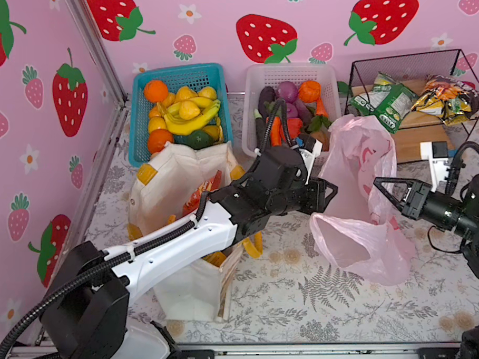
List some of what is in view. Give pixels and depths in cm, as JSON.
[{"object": "colourful snack packet", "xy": [453, 100], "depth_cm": 92.3}, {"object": "yellow toy lemon", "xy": [188, 110], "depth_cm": 108.5}, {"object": "teal plastic fruit basket", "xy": [199, 76], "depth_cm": 120.7}, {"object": "orange toy tangerine", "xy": [156, 91], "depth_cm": 114.8}, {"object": "orange toy pumpkin", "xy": [310, 91], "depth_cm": 116.7}]
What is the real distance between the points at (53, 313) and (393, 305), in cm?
65.9
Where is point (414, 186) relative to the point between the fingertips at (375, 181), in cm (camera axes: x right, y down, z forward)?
5.8, 0.4, -5.3
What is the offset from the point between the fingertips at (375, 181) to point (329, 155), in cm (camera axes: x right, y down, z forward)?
-8.5, -4.8, 2.7
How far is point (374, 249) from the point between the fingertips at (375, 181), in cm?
14.5
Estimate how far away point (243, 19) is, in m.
1.090
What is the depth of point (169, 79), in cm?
119.0
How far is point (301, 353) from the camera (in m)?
0.783
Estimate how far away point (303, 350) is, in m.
0.788
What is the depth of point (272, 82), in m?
1.212
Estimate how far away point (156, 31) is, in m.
1.104
